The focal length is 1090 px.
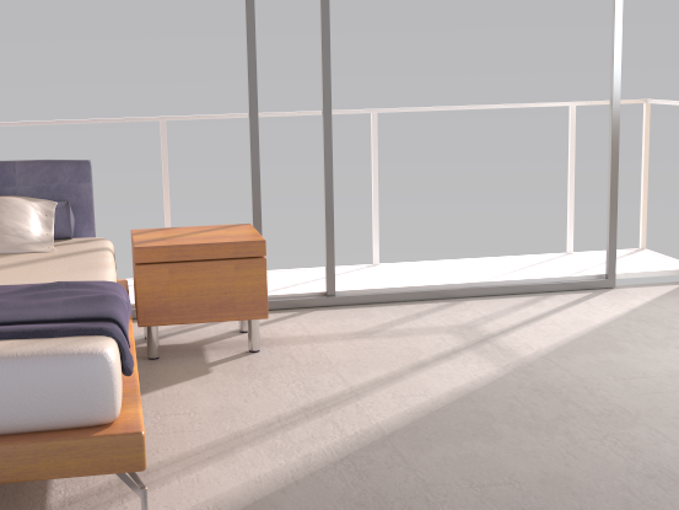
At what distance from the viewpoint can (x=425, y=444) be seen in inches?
159

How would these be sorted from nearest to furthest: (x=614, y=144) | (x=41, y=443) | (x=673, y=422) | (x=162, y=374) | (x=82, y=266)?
(x=41, y=443)
(x=673, y=422)
(x=82, y=266)
(x=162, y=374)
(x=614, y=144)

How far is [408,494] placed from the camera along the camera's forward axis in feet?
11.7

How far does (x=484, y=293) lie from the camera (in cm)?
646

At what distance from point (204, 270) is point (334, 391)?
927mm

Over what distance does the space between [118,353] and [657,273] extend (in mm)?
4270

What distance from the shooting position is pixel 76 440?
326 cm

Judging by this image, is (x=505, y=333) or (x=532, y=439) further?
(x=505, y=333)

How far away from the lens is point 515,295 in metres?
6.49

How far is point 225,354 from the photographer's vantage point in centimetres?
531

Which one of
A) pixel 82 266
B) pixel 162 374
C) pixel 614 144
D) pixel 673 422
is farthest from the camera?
pixel 614 144

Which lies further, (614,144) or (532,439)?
(614,144)

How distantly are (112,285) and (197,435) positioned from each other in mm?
660

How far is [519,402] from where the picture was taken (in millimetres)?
4509

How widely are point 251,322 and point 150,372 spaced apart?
572 mm

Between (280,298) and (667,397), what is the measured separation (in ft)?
8.00

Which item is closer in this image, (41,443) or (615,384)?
(41,443)

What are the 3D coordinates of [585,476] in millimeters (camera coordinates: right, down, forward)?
(828, 747, 3719)

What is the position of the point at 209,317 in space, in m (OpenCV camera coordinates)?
(-0.63, 0.30, 5.20)

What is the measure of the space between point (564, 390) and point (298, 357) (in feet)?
4.23

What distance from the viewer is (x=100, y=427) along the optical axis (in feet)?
11.0

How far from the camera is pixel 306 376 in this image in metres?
4.92

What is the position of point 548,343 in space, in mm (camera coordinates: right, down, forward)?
(1026, 436, 5413)
